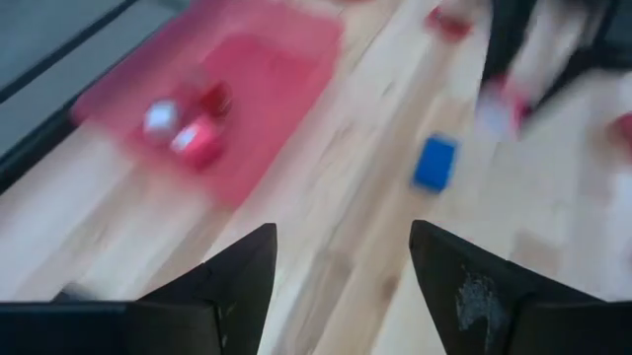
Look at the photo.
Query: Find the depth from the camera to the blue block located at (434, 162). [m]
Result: 0.354
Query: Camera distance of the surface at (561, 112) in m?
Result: 0.420
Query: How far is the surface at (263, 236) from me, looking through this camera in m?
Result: 0.091
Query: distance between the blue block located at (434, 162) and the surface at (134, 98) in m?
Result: 0.359
